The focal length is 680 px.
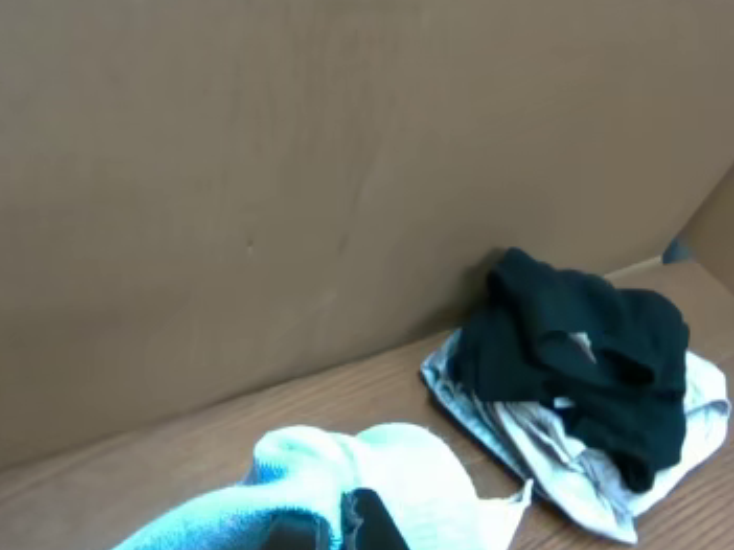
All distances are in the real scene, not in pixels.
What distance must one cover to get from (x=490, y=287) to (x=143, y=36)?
486mm

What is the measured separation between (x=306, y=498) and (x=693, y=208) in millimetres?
1037

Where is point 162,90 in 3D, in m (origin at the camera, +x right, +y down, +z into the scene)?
(-0.117, -0.105, 0.383)

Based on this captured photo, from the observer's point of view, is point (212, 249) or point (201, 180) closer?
point (201, 180)

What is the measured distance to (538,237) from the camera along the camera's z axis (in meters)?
0.806

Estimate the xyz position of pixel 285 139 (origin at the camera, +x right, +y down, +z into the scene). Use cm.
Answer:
(-5.6, -9.3, 46.5)

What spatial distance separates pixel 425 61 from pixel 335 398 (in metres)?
0.397

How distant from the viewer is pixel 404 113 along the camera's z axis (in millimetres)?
513

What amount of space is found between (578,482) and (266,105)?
1.563 feet

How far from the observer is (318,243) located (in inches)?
22.93

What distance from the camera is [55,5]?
31.5 centimetres

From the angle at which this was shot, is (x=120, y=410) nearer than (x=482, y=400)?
Yes

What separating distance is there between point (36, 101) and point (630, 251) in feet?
2.840

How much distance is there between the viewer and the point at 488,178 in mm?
650

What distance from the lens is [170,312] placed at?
1.801 feet

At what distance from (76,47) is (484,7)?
274 millimetres

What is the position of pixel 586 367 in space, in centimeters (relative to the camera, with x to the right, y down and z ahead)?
(20.8, 8.7, 65.4)

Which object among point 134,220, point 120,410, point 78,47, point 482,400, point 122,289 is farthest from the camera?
point 482,400

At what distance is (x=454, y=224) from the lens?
683 millimetres

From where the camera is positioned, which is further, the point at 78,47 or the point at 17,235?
the point at 17,235

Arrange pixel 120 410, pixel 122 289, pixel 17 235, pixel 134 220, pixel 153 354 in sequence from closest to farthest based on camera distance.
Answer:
pixel 17 235 → pixel 134 220 → pixel 122 289 → pixel 153 354 → pixel 120 410

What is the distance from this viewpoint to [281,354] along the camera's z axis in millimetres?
699

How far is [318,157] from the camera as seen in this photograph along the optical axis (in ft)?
1.639
